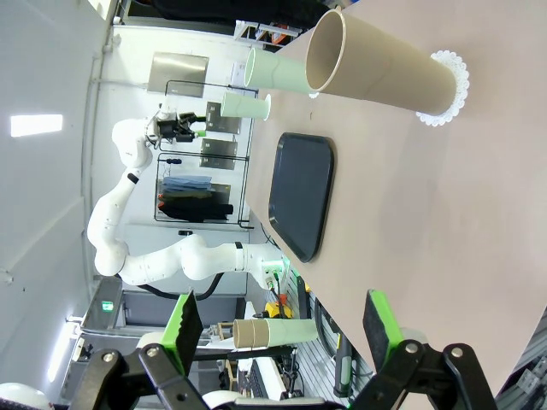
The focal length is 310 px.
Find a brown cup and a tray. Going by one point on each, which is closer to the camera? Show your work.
Brown cup: at (376, 62), depth ≈ 24.4 cm
Tray: at (300, 192), depth ≈ 71.4 cm
Comparison: 24.4 < 71.4
Answer: brown cup
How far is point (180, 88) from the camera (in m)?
4.244
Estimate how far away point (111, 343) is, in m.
3.260
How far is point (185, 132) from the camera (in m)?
1.003
